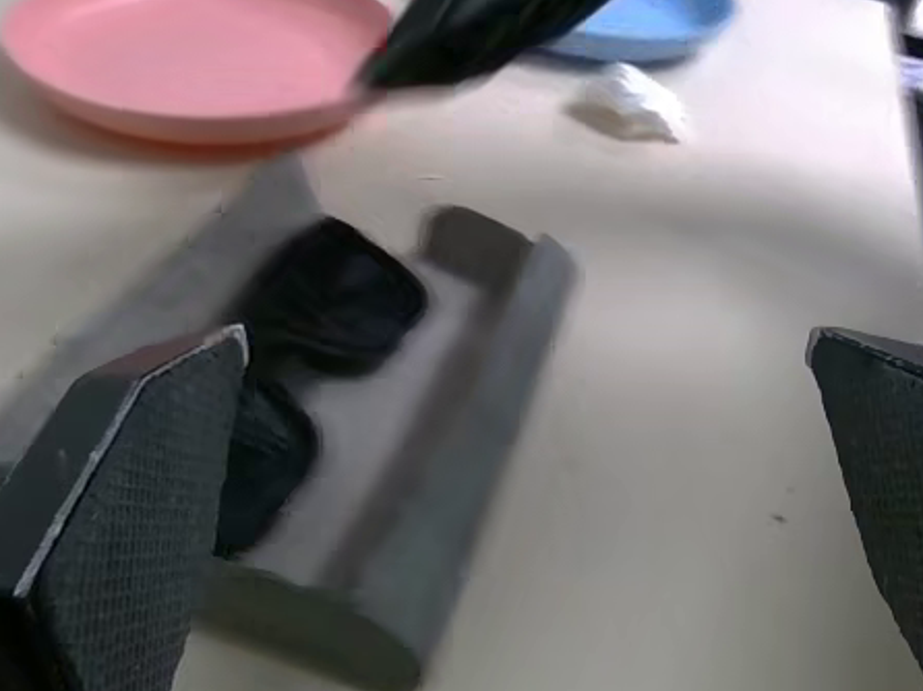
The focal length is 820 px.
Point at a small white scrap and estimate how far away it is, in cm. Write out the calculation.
Location: (630, 100)
Opposite edges: (586, 85), (688, 136)
Size in pixels = sqrt((688 - 586)**2 + (136 - 85)**2) = 114 px
Real size ~ 5.9 cm
Depth = focal length * real size / size in pixels = 820 * 5.9 / 114 = 42.4 cm
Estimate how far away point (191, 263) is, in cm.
24.8
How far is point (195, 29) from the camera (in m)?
0.43
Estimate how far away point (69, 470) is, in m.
0.07
